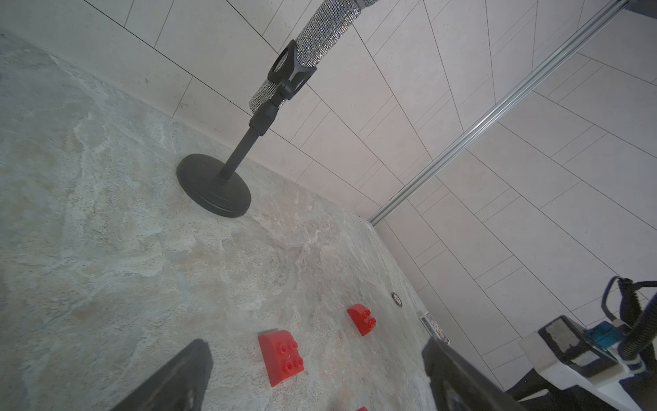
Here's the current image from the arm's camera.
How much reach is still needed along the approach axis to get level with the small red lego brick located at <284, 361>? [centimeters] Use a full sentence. Depth-wise, along the approach, the small red lego brick located at <284, 361> lies in front of the fingers by 7.5 cm.
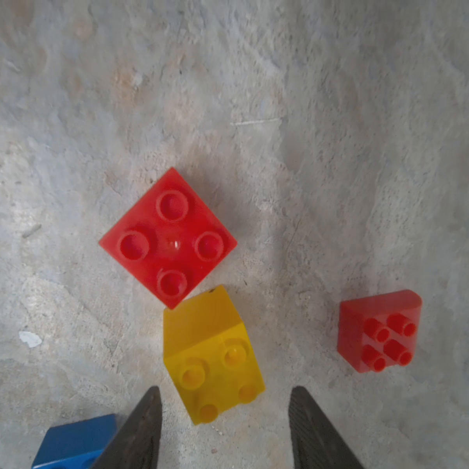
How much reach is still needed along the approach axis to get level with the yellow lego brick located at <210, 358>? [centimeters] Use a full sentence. Depth-wise, along the approach, the yellow lego brick located at <210, 358> lies in front of the fingers by 1.1 cm.
